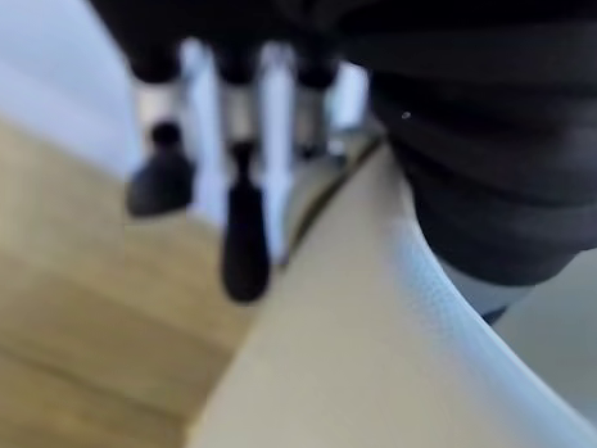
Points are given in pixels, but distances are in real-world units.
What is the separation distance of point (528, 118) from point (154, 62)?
0.280ft

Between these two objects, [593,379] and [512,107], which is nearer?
[512,107]

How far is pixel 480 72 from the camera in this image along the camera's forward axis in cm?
5.8

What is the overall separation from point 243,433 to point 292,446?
0.022m

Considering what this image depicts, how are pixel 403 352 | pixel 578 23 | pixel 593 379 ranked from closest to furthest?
pixel 578 23 < pixel 403 352 < pixel 593 379

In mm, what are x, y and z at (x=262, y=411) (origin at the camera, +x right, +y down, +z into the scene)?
(-9, 45, 97)

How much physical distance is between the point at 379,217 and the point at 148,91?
7.7cm

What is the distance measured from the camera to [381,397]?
0.072 metres

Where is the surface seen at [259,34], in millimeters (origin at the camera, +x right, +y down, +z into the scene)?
(-9, -42, 89)

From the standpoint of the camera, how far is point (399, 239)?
85 millimetres

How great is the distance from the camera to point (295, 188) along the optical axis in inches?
4.68

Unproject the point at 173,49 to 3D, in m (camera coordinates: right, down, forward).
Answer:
(-0.030, -0.042, 0.097)

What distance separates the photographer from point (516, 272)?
8.5 centimetres

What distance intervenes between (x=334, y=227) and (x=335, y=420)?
44mm

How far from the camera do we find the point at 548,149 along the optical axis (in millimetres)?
62

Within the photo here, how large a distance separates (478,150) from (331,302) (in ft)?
0.145

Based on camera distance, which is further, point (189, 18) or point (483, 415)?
point (189, 18)

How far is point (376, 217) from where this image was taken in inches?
3.58

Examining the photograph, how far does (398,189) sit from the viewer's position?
9.2 centimetres

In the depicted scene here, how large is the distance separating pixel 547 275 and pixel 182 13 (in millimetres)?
95

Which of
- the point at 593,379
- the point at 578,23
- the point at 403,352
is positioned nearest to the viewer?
the point at 578,23

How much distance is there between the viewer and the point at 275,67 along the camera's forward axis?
0.134 m

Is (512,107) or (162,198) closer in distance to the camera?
(512,107)
